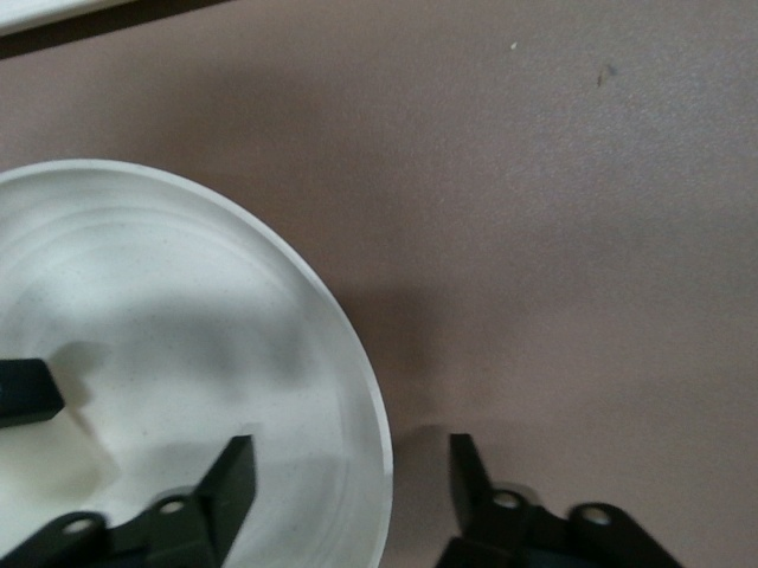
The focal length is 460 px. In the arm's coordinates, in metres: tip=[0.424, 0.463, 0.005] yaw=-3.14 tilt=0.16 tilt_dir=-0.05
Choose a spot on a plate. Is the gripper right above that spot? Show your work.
Plate: pixel (185, 331)
Where the gripper would land: (351, 452)
Error right in the image ≈ -0.061 m
Error up in the image ≈ 0.043 m
Image right, in the arm's axes = (cos(yaw), sin(yaw)) = (cos(-3.14), sin(-3.14)) = (-1.000, -0.002)
Image up, in the arm's axes = (-sin(yaw), cos(yaw)) = (0.002, -1.000)
Move = error right × image right + error up × image up = -0.061 × (-1.000, -0.002) + 0.043 × (0.002, -1.000) = (0.061, -0.043) m
New position = tip + move = (0.424, 0.463) + (0.061, -0.043) = (0.485, 0.420) m
Length of the move = √(0.061² + (-0.043)²) = 0.075 m
Lined up (within 0.02 m)? 0.075 ≥ 0.02, so no
